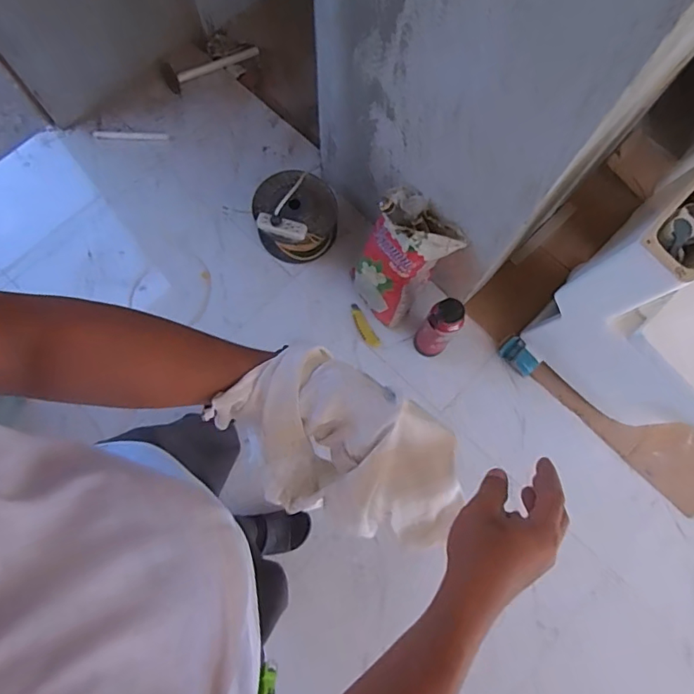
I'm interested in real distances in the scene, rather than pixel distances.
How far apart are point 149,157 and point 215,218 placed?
0.459 m

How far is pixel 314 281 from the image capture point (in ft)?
5.318

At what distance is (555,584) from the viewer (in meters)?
1.508

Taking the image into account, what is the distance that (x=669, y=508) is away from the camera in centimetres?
146.1

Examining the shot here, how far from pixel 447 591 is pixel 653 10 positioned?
71.1 cm

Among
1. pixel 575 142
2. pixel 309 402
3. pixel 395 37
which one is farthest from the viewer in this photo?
pixel 395 37

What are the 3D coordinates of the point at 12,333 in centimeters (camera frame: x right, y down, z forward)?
(-27.0, -1.1, 40.7)

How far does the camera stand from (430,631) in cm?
39.3

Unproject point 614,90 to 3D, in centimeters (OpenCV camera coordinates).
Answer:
(38.8, -37.3, 73.2)

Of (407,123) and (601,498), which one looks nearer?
(407,123)

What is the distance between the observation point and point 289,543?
141.8 centimetres

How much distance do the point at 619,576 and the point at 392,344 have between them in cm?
92.6

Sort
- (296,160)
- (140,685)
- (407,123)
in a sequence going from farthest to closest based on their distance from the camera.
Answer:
(296,160)
(407,123)
(140,685)

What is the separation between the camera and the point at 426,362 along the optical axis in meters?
1.558

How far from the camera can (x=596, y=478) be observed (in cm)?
150.1

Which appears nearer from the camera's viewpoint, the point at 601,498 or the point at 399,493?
the point at 399,493

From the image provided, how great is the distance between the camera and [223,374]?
0.479 metres

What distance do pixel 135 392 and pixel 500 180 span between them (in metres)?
0.899

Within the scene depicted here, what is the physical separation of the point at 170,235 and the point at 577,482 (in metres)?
1.527

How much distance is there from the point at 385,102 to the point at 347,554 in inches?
46.63

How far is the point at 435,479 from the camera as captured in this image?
50.6 cm

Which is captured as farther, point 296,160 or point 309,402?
point 296,160

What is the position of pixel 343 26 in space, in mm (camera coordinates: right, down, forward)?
(-8, -703, 1105)
